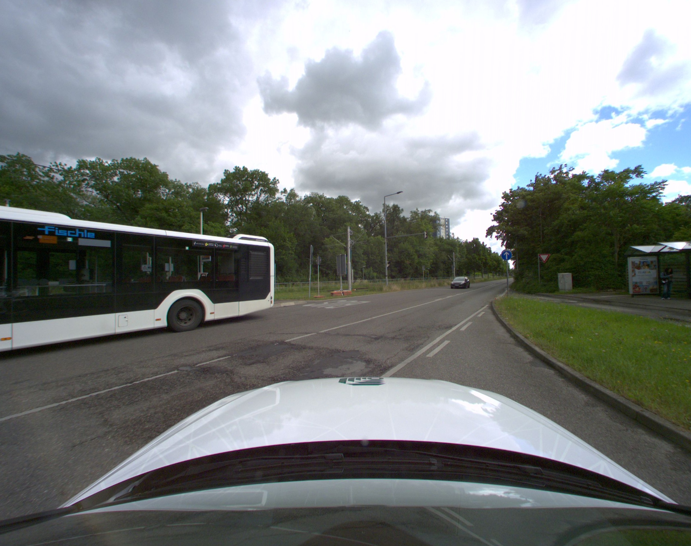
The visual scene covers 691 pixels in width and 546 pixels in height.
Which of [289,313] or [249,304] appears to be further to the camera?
[289,313]

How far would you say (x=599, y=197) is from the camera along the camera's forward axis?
1930cm

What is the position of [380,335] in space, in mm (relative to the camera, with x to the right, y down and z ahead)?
(926, 1619, 7193)

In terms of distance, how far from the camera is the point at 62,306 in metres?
6.22

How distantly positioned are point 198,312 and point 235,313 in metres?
1.24

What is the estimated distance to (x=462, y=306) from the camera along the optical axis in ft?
44.6

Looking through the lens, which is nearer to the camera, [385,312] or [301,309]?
[385,312]

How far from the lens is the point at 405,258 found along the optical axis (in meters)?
68.4

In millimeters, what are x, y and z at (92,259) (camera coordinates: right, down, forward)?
(-6412, -327, 7290)

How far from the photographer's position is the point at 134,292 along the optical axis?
726cm

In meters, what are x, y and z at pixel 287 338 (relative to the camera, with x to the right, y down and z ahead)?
(-1.47, 1.65, 7.11)

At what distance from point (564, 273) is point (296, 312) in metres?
20.3

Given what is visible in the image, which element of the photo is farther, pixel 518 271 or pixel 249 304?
pixel 518 271

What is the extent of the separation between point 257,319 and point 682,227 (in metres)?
26.1

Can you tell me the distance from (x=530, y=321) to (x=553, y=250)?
69.5 feet

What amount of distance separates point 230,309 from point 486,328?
8.12m

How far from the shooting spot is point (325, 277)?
52731 millimetres

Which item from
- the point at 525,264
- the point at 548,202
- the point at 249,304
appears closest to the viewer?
the point at 249,304

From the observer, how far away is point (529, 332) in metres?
6.19

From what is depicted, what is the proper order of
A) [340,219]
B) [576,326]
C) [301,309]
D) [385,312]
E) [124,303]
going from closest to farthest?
[576,326]
[124,303]
[385,312]
[301,309]
[340,219]

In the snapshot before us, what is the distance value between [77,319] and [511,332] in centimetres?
1020

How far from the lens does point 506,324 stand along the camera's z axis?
7.84 m

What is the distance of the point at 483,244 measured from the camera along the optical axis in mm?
75387
